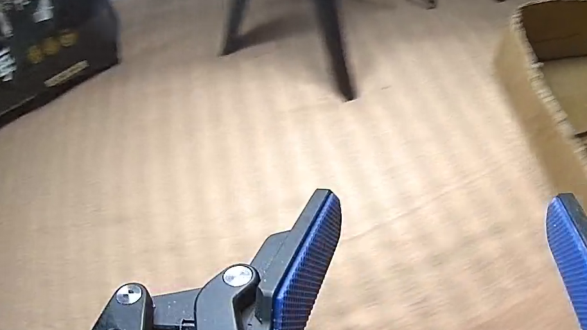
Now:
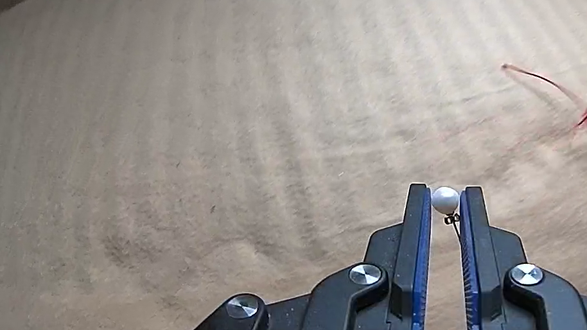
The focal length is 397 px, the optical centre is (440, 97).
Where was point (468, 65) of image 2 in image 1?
[251, 240]
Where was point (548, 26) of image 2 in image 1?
[356, 172]
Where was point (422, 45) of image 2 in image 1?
[211, 218]
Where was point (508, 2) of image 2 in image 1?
[316, 146]
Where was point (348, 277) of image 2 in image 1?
on the gripper
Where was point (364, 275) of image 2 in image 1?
on the gripper
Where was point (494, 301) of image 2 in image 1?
on the gripper
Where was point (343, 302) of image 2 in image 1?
on the gripper
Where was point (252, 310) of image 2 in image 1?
on the gripper
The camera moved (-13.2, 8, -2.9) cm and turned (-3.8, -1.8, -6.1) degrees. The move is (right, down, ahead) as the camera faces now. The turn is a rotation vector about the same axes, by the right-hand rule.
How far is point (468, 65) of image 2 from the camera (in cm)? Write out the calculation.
Match in image 1: (251, 240)
Lens distortion: too large to triangulate
Depth ≈ 24.7 cm
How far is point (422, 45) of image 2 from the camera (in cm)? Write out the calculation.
Match in image 1: (211, 218)
Lens distortion: too large to triangulate
Depth ≈ 24.9 cm
